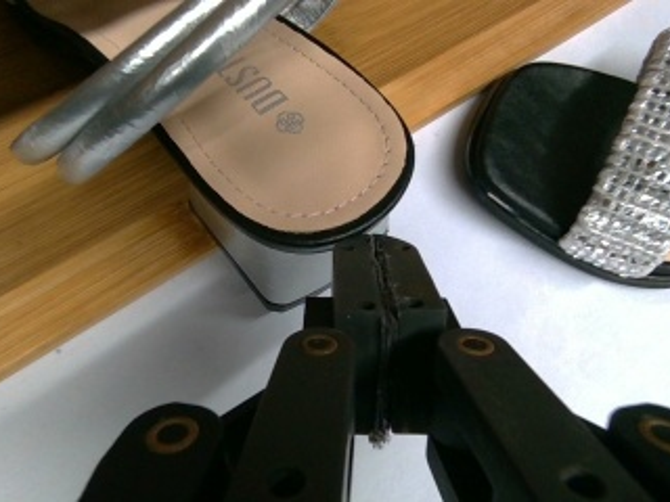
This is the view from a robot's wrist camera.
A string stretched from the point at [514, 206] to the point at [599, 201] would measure 1.1 inches.
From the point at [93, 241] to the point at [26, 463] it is 2.7 inches.
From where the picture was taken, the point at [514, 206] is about 6.5 inches away.
